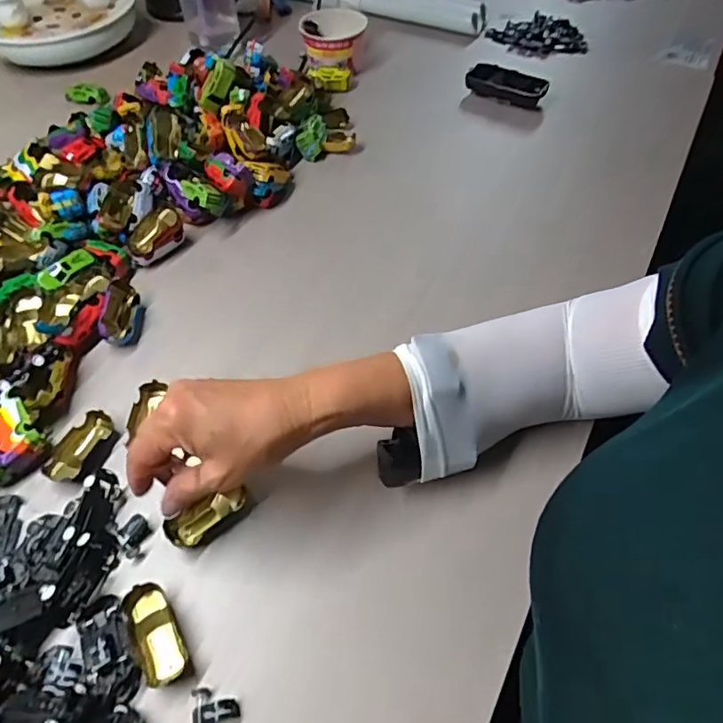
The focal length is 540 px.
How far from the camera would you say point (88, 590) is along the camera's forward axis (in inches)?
14.68

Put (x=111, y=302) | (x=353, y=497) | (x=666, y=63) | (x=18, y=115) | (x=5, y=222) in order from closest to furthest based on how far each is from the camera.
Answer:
(x=353, y=497) < (x=111, y=302) < (x=5, y=222) < (x=666, y=63) < (x=18, y=115)

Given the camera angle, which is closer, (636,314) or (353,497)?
(636,314)

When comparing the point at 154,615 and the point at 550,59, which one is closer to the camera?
the point at 154,615

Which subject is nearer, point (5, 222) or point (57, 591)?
point (57, 591)

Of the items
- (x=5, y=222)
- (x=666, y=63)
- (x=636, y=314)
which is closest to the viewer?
(x=636, y=314)

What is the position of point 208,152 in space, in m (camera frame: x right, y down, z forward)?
(-0.182, -0.249, 0.648)

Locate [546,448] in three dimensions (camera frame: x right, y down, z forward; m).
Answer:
(0.147, 0.069, 0.430)

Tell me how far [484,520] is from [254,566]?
0.176 m

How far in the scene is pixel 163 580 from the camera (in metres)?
0.391

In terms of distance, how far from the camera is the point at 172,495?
14.34 inches

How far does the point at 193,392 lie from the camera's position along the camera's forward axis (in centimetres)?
34.6

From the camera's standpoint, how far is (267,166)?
0.617m

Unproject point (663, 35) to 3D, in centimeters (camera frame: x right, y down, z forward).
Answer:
(46.6, -50.3, 83.9)

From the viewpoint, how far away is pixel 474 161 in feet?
2.407

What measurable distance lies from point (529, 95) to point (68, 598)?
716 mm

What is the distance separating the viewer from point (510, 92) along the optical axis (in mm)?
685

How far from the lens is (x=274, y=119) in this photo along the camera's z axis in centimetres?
68.8

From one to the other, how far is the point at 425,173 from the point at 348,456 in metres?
0.476

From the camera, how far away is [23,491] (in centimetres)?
43.8

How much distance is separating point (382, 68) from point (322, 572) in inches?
27.32

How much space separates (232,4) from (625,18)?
585 mm

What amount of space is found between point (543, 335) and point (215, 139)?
1.524 ft
